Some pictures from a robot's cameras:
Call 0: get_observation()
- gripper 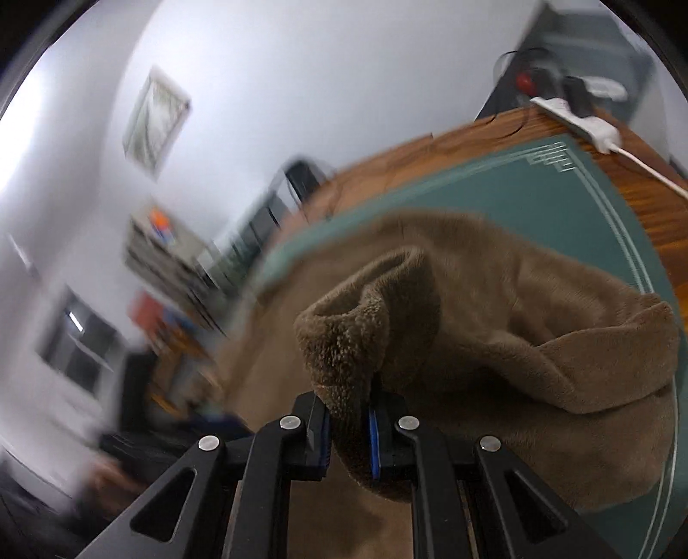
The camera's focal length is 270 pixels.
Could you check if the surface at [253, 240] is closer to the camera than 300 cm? yes
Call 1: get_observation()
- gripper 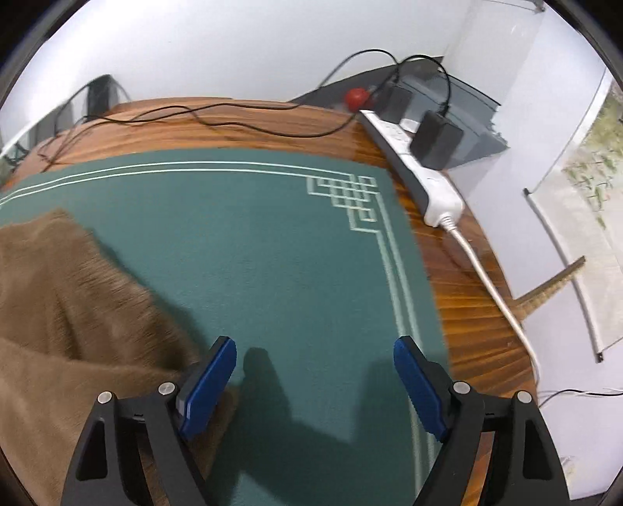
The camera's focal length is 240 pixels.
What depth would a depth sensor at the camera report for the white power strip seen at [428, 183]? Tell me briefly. 23 cm, roughly.
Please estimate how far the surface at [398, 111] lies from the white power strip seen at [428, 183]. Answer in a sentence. I get 17 cm.
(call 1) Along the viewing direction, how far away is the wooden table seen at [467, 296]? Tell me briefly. Roughly 20 cm from the viewpoint.
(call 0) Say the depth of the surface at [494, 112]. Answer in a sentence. Its depth is about 126 cm.
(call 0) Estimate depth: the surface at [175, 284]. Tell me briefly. 326 cm, roughly.
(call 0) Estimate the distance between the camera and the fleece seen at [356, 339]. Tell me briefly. Estimated at 9 cm.
